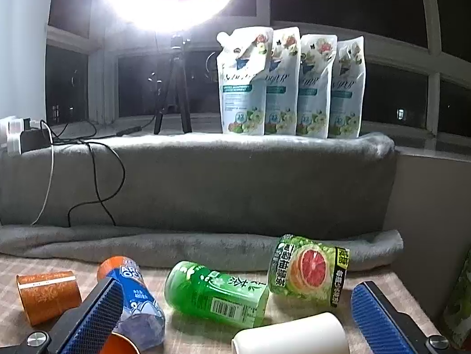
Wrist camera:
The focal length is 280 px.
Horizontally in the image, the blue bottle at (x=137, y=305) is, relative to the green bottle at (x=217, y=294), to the left.
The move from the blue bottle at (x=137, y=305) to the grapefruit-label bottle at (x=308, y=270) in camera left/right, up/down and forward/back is 0.189 m to the right, 0.025 m up and 0.061 m forward.
